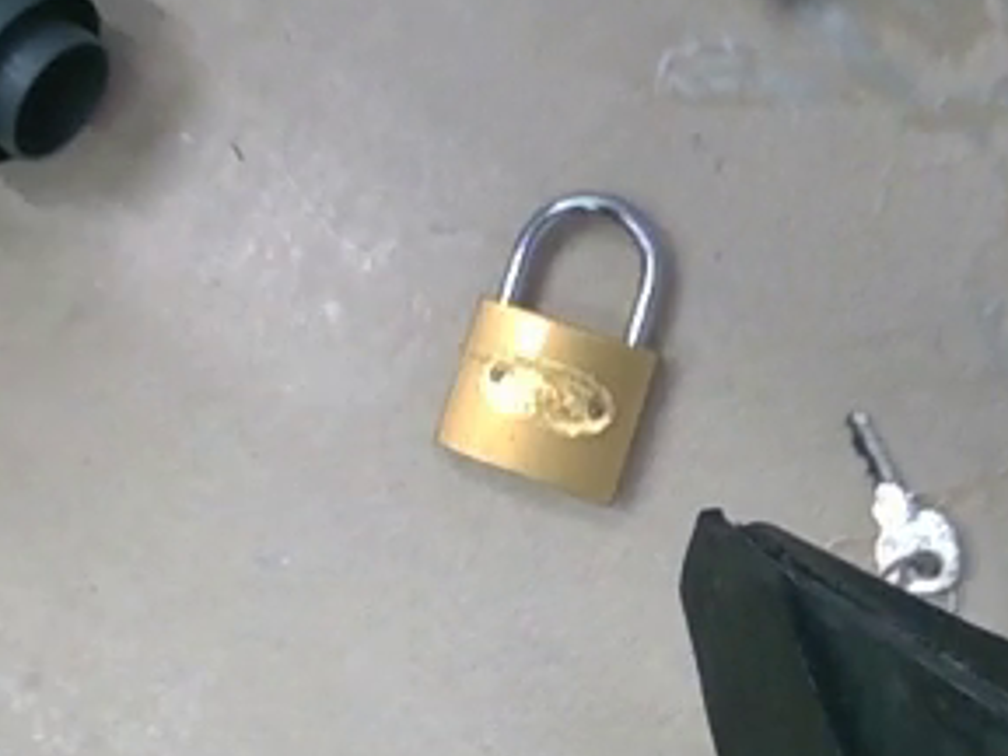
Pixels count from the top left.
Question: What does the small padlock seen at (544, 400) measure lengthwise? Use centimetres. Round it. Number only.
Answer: 6

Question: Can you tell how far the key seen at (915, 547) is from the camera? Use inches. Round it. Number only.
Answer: 11

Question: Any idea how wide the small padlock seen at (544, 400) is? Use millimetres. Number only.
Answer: 35

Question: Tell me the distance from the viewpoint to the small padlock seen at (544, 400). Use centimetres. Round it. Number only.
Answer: 30

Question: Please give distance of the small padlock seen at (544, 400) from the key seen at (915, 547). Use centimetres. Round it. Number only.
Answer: 7

